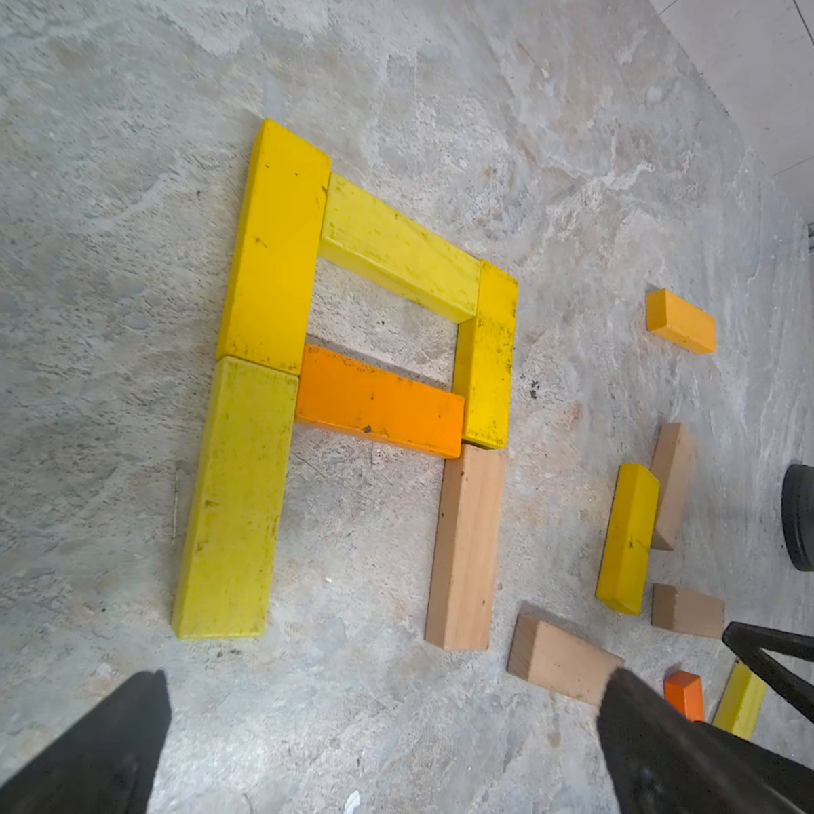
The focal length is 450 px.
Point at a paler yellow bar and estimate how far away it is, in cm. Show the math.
Pixel: (222, 595)
Opposite edges: (193, 495), (281, 507)
Apparent size = √((281 − 193)² + (507 − 495)²) = 89 px
Physical size ≈ 2.9 cm
Distance from the camera = focal length × physical size / apparent size = 450 × 2.9 / 89 = 14.7 cm
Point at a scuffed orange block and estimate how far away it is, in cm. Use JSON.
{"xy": [675, 320], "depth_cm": 34.7}
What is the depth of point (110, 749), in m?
0.075
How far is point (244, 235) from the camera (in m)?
0.162
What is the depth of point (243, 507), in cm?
15.4
